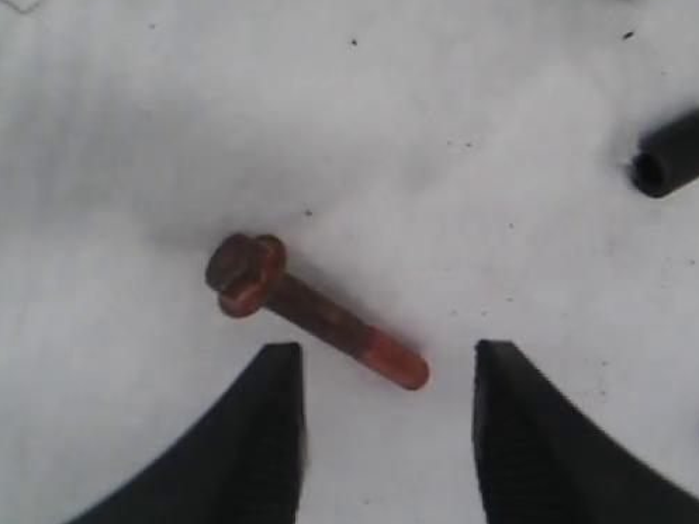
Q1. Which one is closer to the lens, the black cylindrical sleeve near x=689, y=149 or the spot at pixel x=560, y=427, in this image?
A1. The spot at pixel x=560, y=427, I think.

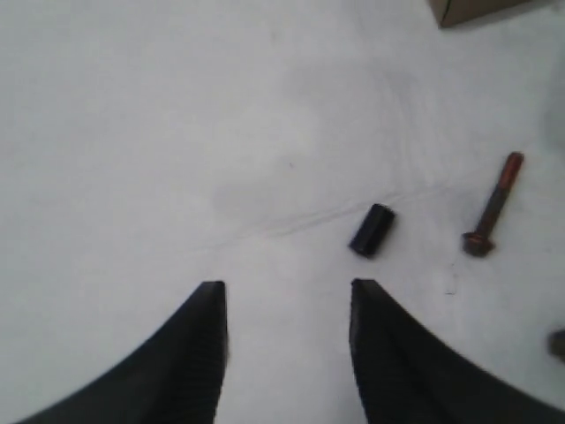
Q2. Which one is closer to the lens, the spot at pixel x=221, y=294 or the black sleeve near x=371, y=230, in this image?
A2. The spot at pixel x=221, y=294, I think.

